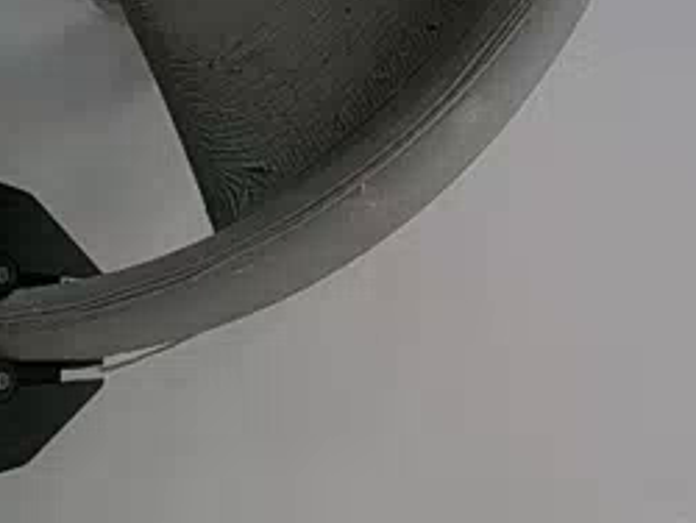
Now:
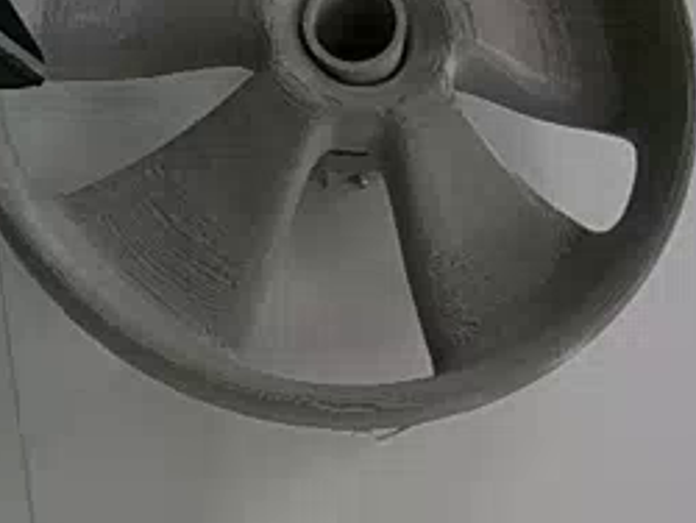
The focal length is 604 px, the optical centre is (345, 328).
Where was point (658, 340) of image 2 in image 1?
[552, 220]
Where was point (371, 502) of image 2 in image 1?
[230, 400]
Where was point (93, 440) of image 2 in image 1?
out of view
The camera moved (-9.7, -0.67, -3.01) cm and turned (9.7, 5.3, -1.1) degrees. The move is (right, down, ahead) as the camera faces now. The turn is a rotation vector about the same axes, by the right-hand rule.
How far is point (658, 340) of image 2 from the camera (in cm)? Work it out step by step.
Match in image 1: (552, 220)
Lens distortion: small
Without the rotation = (552, 220) rotated by (-9.7, -5.3, 1.1) degrees = (490, 328)
Parallax in x = 490 − 658 = -168 px
Pixels from centre = 490 − 345 = 145 px
Depth = (focal length × move right − pixels from centre × move ahead) / parallax = (604 × (-9.7) − 145 × (-3.01)) / (-168) = (-5858.8 − (-436.45)) / (-168) = -5422.35 / (-168) = 32.3 cm
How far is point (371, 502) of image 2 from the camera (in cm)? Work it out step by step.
Match in image 1: (230, 400)
Lens distortion: small
Without the rotation = (230, 400) rotated by (-9.7, -5.3, 1.1) degrees = (163, 507)
Parallax in x = 163 − 371 = -208 px
Pixels from centre = 163 − 345 = -182 px
Depth = (focal length × move right − pixels from centre × move ahead) / parallax = (604 × (-9.7) − (-182) × (-3.01)) / (-208) = (-5858.8 − 547.82) / (-208) = -6406.62 / (-208) = 30.8 cm
